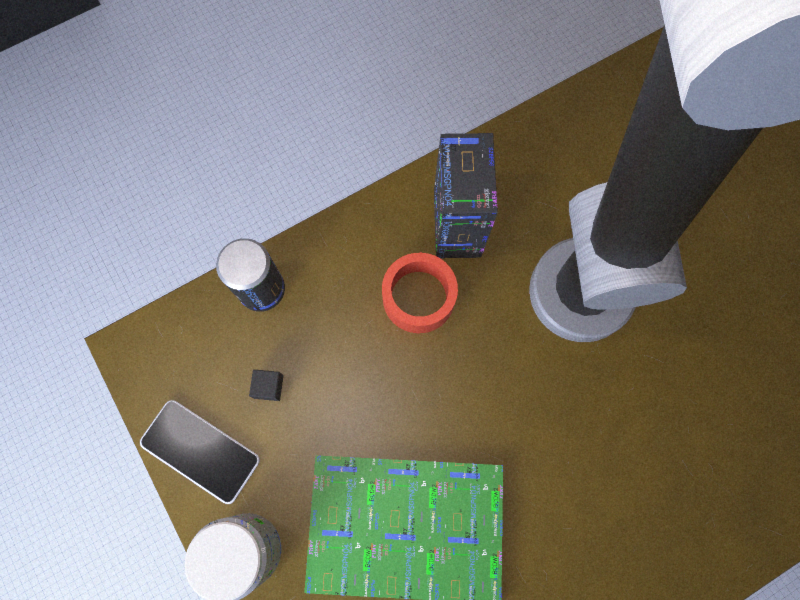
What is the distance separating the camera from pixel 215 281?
0.951 meters

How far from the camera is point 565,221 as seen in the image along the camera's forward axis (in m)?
0.974

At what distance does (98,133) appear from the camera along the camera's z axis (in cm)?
175.1

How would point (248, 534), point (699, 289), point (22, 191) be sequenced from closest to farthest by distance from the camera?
1. point (248, 534)
2. point (699, 289)
3. point (22, 191)

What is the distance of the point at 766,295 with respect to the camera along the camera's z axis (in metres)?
0.946

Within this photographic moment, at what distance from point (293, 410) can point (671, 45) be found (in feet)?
2.244

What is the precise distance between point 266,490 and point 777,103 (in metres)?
0.733

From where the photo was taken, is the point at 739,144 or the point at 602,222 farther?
the point at 602,222

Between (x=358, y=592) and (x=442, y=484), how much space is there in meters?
0.166

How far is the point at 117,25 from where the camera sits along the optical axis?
1.832 m

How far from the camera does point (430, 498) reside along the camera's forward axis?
2.838ft

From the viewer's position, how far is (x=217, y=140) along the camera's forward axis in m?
1.747

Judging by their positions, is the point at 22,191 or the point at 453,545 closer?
the point at 453,545

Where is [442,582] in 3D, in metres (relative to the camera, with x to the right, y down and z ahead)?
(0.052, 0.349, 0.840)

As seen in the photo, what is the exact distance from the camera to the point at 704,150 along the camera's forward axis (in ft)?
1.436

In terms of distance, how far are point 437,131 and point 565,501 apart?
3.688 feet

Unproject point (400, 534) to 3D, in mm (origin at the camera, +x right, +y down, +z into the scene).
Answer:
(1, 295, 854)
